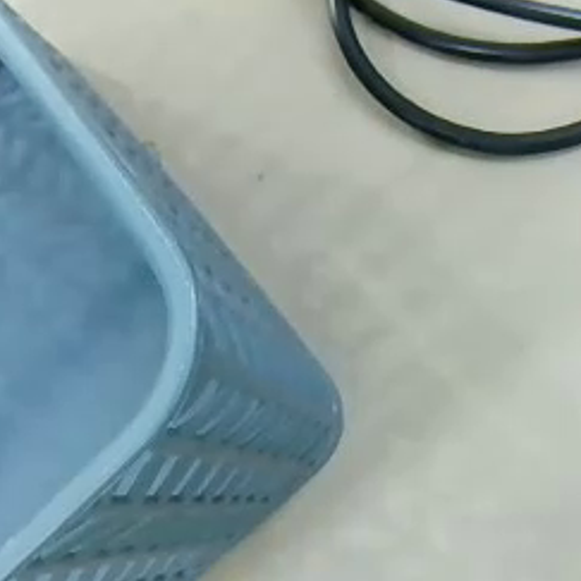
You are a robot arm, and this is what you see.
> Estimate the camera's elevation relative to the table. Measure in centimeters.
roughly 24.5 cm
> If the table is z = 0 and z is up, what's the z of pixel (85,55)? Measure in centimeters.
roughly 0.0 cm
